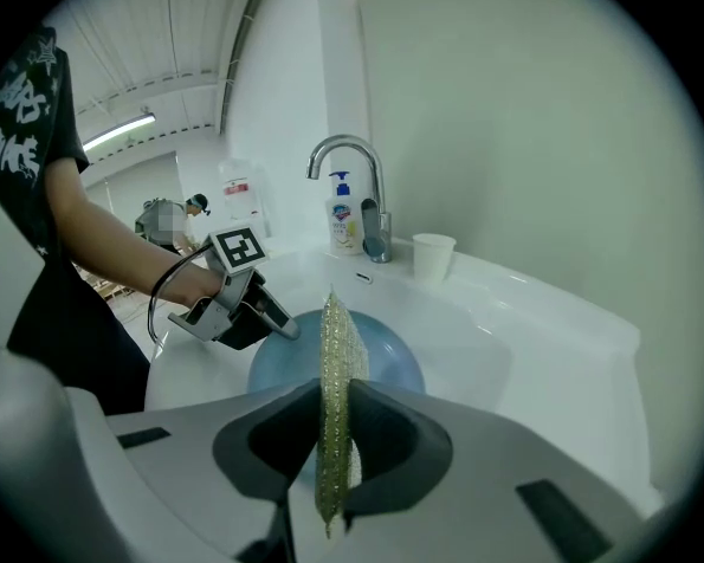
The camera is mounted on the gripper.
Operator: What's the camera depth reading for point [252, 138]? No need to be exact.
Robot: 43 inches
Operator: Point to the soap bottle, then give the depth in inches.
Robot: [343, 219], 16 inches
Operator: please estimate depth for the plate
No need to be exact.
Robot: 11 inches
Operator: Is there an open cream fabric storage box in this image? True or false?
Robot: false
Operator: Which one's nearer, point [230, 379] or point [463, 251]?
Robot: point [230, 379]
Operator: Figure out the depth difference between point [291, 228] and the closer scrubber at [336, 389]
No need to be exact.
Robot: 34 inches
